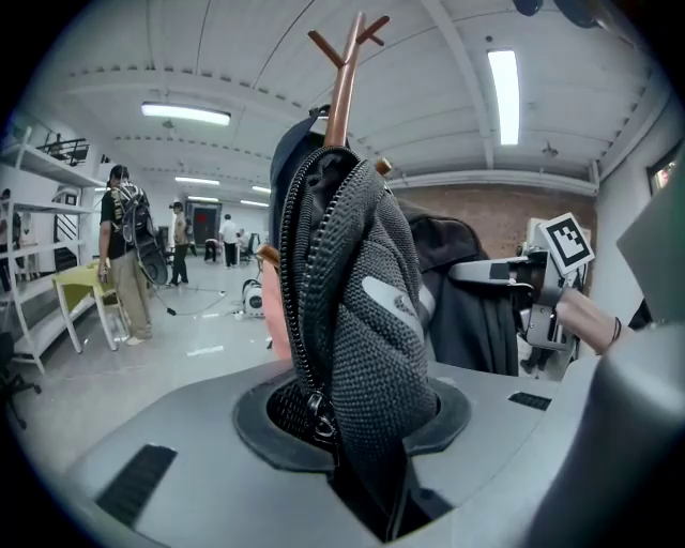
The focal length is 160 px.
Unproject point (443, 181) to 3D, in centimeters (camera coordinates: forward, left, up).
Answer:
(246.6, -180.8, 169.8)

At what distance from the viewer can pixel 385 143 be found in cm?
230.6

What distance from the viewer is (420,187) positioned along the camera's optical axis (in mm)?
3080

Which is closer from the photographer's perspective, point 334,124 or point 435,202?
point 334,124

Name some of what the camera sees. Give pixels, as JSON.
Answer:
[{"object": "backpack", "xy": [364, 320]}]

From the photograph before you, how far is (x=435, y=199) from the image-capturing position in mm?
2879

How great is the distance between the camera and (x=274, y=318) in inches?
44.59

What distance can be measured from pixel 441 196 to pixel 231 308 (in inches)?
168.53

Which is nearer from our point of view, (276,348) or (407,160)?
(276,348)

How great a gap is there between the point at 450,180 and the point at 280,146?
3273 mm

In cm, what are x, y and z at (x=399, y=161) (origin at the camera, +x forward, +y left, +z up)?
(279.7, -110.6, 228.4)

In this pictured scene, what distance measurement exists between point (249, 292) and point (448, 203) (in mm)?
3774

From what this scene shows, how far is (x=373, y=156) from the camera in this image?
270.2cm

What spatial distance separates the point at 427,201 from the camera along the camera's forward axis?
3.002 metres

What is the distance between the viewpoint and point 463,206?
8.152 ft

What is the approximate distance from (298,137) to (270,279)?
1.335 m

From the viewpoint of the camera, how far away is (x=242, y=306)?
7.599ft

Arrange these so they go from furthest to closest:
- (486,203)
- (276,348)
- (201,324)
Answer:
(486,203)
(201,324)
(276,348)
